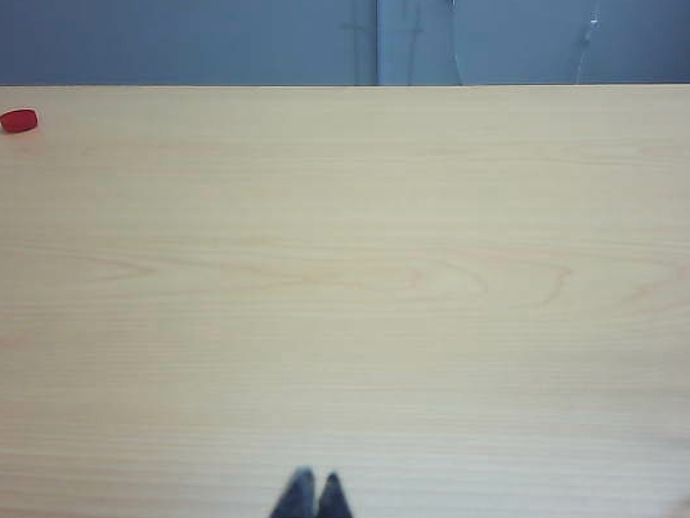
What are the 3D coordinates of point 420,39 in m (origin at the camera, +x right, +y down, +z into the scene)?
(0.230, -0.670, 1.779)

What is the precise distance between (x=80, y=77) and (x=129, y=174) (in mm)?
1594

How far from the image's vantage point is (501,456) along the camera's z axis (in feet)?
0.838

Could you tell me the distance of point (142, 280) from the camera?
15.04 inches

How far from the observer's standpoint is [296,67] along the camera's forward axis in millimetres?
1849

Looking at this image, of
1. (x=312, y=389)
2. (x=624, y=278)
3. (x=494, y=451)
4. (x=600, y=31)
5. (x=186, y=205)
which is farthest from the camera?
(x=600, y=31)

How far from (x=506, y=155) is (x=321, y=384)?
1.028ft

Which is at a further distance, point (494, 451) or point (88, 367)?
point (88, 367)

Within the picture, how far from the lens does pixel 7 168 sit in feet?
1.770

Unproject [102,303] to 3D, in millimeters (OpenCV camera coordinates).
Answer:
(-147, 27, 364)

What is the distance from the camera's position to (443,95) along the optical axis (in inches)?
25.89

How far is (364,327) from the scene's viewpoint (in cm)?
33.3

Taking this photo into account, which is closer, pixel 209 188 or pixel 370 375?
pixel 370 375

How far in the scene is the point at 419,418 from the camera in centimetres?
27.6

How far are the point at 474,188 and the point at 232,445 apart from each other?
0.944 ft

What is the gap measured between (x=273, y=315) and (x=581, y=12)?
1714mm

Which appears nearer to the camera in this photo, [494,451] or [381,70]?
[494,451]

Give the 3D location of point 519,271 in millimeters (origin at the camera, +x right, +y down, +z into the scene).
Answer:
(112, 8, 370)

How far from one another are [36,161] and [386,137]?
0.321 meters

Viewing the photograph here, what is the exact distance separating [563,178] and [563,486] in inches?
11.71

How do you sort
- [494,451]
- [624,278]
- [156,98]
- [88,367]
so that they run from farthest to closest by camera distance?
[156,98] > [624,278] > [88,367] > [494,451]

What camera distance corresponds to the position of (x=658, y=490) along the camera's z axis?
238 mm

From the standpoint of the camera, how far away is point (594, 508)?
0.233m
